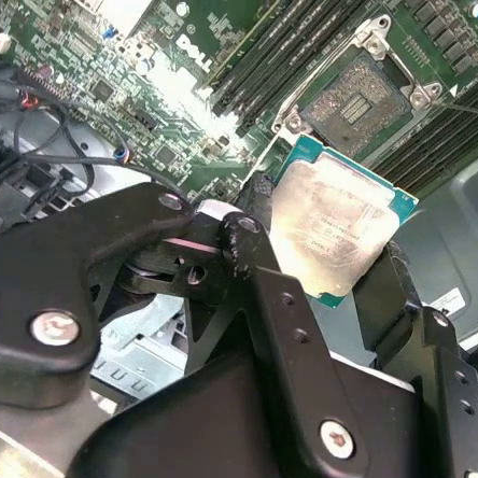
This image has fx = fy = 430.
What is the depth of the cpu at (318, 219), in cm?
14.8
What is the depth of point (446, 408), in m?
0.081
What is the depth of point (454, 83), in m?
0.282
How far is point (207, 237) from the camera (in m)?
0.111
